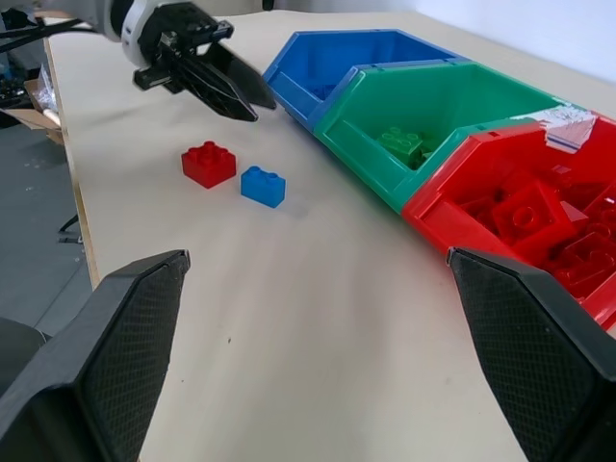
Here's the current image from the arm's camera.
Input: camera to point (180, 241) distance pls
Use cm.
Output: about 26.0 centimetres
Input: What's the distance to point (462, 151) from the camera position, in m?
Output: about 0.245 metres
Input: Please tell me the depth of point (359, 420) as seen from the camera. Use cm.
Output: about 17.9 centimetres
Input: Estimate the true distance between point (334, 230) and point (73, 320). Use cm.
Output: about 22.7 centimetres
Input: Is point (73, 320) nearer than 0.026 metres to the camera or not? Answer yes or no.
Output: no
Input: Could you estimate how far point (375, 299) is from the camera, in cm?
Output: about 23.5 centimetres
